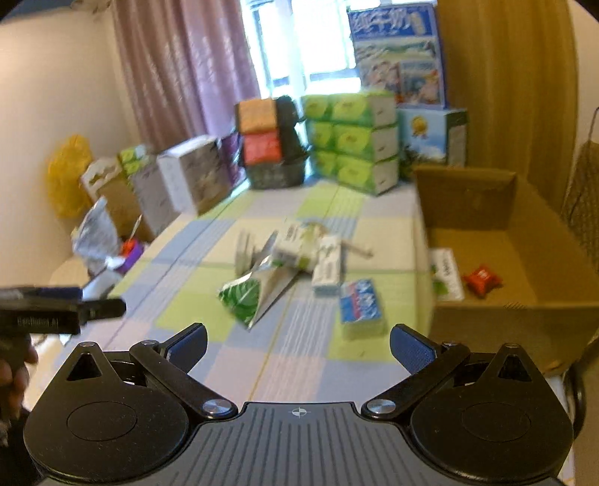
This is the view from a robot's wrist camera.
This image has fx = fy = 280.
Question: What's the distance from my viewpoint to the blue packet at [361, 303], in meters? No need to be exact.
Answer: 0.35 m.

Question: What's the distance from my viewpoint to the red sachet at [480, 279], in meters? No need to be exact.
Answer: 0.35 m.

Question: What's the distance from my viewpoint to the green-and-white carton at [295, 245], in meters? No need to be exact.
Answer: 0.45 m.

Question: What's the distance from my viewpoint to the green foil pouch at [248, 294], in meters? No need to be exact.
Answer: 0.40 m.

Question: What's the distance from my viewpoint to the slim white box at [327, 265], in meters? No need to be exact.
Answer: 0.44 m.

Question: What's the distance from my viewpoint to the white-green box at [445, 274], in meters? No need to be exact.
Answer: 0.36 m.

